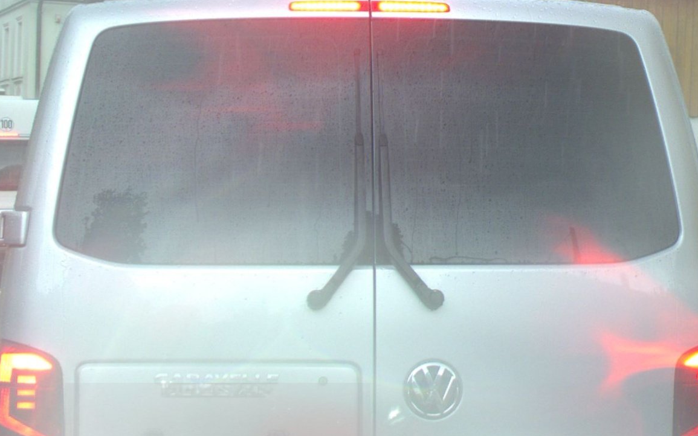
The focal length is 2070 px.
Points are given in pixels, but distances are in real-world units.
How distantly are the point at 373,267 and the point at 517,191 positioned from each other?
1.24ft

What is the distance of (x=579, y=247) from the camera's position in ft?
15.6

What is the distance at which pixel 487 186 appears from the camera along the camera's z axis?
477cm

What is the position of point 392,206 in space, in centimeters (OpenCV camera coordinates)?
(10, -3, 473)

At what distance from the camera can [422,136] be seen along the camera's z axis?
15.5ft

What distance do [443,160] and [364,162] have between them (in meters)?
0.19

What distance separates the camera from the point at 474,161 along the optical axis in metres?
4.69

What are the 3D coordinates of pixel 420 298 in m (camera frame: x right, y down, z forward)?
(0.16, 0.18, 4.67)

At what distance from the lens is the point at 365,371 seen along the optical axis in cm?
470

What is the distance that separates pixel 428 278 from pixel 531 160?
35cm

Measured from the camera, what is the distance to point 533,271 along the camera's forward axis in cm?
475

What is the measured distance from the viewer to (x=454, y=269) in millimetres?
4727

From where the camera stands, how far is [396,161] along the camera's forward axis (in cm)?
471

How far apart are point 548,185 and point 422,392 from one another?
0.56 metres

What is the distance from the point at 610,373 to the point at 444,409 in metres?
0.40

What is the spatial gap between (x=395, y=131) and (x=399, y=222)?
252mm

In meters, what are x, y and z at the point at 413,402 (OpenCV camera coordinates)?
(0.15, 0.41, 4.67)

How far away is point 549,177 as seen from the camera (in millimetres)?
4769
